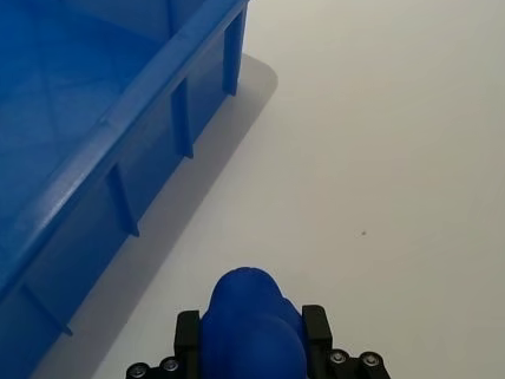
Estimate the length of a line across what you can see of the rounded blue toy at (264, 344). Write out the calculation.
True size ≈ 3.4 cm
Opposite edges: (202, 344), (303, 344)
Size in pixels = 303 − 202 = 101 px
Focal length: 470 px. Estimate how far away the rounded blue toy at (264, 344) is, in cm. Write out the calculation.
Distance = focal length × true size / size in pixels = 470 × 3.4 / 101 = 15.8 cm
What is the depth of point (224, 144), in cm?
23.3
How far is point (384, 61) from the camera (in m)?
0.275
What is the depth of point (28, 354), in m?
0.159
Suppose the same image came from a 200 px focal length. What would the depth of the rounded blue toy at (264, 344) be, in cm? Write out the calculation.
Distance = focal length × true size / size in pixels = 200 × 3.4 / 101 = 6.7 cm
